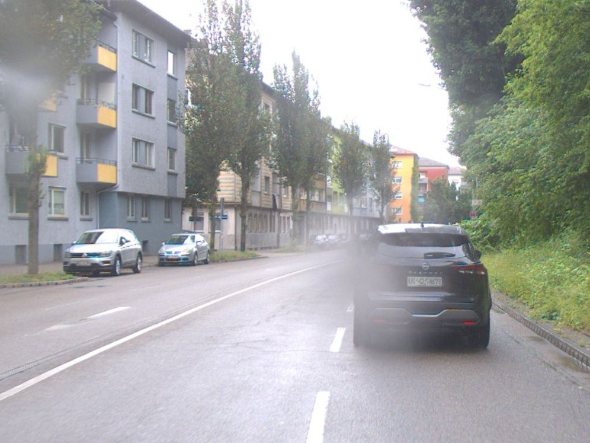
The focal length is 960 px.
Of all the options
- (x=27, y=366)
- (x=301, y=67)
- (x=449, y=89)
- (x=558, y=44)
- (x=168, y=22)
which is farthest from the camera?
(x=301, y=67)

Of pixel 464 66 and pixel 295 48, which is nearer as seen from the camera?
pixel 464 66

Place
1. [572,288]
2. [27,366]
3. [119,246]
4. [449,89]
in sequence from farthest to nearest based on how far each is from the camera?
[449,89] → [119,246] → [572,288] → [27,366]

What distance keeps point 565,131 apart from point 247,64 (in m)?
41.3

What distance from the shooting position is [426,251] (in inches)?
457

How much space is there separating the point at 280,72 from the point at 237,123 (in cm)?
2519

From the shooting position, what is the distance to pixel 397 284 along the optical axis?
1158 centimetres

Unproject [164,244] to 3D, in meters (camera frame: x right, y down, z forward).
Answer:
(-6.16, 1.03, 46.00)

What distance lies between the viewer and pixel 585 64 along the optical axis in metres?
18.8

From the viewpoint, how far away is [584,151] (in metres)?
18.4

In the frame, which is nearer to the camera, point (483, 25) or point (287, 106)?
point (483, 25)

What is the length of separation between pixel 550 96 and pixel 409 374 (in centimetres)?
1112

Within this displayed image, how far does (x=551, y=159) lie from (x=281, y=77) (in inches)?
2192

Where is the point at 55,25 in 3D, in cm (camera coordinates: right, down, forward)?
(-707, -554, 2898)

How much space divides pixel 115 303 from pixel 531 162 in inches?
415

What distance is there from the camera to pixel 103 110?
47084 millimetres

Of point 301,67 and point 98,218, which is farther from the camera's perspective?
point 301,67

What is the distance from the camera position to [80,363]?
1103cm

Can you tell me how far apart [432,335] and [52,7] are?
70.3 ft

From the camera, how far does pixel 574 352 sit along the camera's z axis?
1219 cm

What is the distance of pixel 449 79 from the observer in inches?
1749

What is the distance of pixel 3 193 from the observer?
3942cm

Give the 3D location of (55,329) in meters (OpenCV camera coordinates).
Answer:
(-3.67, 1.58, 15.03)
